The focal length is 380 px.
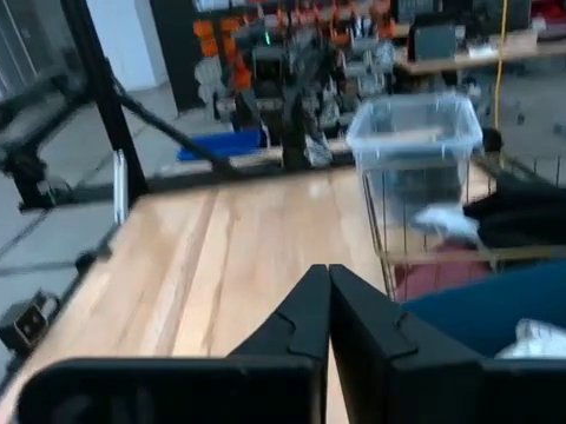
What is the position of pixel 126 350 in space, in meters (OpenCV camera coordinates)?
(-0.191, 0.169, 0.465)

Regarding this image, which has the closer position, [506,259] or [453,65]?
[506,259]

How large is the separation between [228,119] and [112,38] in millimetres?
4426

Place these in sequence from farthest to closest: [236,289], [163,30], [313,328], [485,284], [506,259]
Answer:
1. [163,30]
2. [236,289]
3. [506,259]
4. [485,284]
5. [313,328]

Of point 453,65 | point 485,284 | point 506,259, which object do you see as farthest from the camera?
point 453,65

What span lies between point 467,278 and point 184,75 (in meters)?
3.686

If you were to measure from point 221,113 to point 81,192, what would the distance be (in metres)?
0.472

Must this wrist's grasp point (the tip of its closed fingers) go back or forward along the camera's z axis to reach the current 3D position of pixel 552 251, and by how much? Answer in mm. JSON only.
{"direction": "forward", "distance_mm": 227}

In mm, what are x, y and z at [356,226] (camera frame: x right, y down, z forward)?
(123, 25, 636)

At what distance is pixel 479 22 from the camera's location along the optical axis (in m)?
2.500

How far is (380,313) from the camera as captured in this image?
0.238 ft

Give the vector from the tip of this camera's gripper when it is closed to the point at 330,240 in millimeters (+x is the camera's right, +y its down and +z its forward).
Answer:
(64, 27, 499)

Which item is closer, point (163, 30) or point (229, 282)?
point (229, 282)

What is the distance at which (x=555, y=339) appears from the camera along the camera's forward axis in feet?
0.946

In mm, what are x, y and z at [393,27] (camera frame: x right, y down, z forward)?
(633, -1059, 2175)

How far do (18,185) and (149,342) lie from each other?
0.615 meters

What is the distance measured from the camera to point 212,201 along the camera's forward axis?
80.1 cm

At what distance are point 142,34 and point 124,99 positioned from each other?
4.105 meters

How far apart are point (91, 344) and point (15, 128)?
57.8cm

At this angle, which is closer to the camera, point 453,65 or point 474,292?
point 474,292

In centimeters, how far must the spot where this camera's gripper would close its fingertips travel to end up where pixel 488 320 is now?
25.9

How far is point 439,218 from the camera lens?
1.444ft

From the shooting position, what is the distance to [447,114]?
705 millimetres

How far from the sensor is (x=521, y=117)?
316.2 centimetres

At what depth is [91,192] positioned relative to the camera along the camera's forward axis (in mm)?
898

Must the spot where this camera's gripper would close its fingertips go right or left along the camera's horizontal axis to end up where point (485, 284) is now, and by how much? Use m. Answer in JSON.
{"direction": "right", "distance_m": 0.148}

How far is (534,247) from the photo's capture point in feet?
1.140
